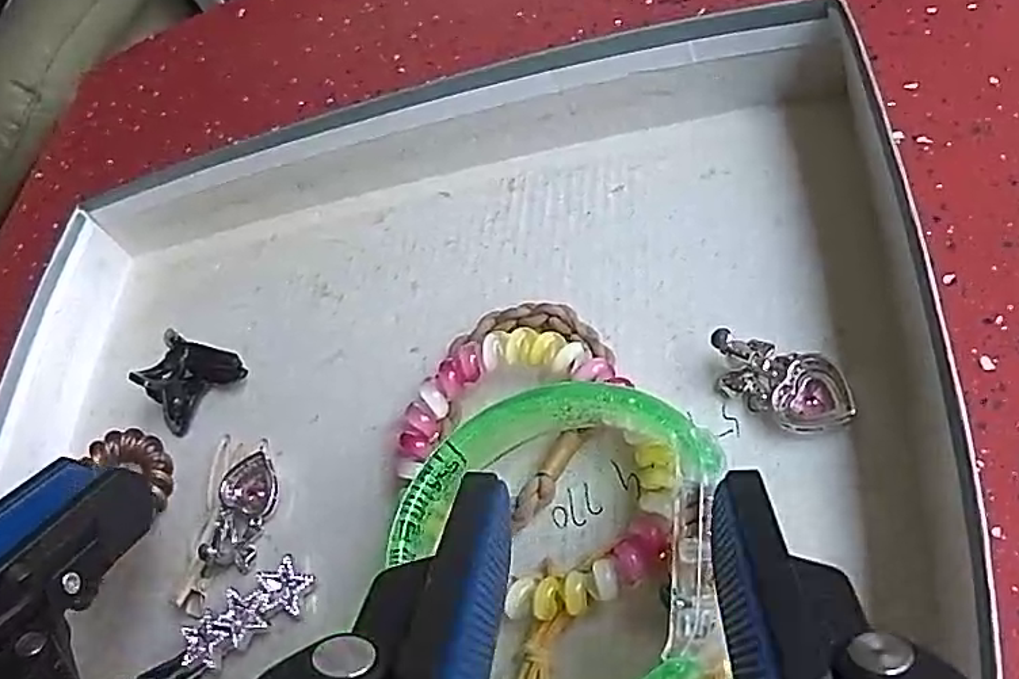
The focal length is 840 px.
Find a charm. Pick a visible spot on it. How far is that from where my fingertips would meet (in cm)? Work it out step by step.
Where the fingertips would meet: pixel (611, 521), depth ≈ 12.9 cm
Charm: pixel (804, 395), depth ≈ 17.9 cm
Ahead = object depth - fingertip depth = 17.9 - 12.9 = 5.0 cm
Right of the fingertips ≈ 4.3 cm
Down from the fingertips ≈ -1.4 cm
Distance = sqrt(ahead^2 + right^2 + down^2) = sqrt(5.0^2 + 4.3^2 + (-1.4)^2) = 6.7 cm
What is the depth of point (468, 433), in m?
0.179
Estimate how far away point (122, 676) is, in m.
0.195
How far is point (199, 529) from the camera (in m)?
0.216
